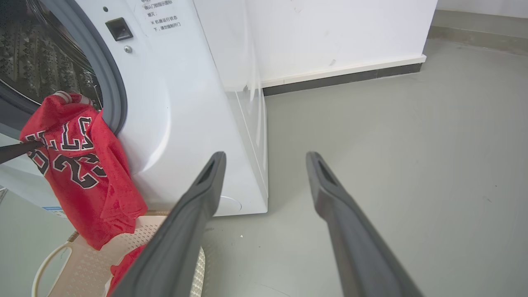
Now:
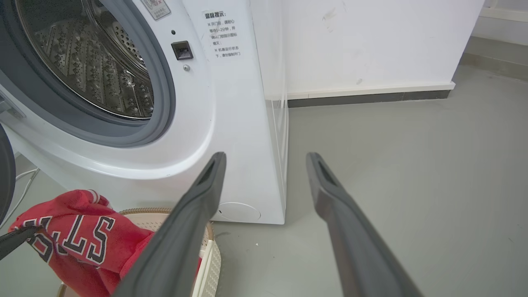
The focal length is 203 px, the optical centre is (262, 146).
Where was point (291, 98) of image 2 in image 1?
[266, 86]
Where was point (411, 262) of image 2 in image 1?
[396, 235]
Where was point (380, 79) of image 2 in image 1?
[353, 58]
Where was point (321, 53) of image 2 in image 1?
[291, 35]
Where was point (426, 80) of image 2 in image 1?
[398, 55]
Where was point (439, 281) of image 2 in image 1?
[425, 251]
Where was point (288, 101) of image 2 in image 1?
[264, 89]
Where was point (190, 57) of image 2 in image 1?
[130, 36]
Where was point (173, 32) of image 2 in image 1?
[105, 9]
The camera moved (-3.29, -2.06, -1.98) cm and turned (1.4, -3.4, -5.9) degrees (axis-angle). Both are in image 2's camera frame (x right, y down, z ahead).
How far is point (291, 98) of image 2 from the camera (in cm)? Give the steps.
Match in image 1: (266, 86)
Lens distortion: small
Without the rotation = (266, 86) rotated by (-1.4, 3.4, 5.9) degrees = (284, 92)
Disparity in x = 284 - 291 = -7 px, too small to triangulate
Depth: about 93.3 cm
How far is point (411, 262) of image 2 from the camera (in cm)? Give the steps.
Match in image 1: (396, 235)
Lens distortion: too large to triangulate
Depth: about 45.5 cm
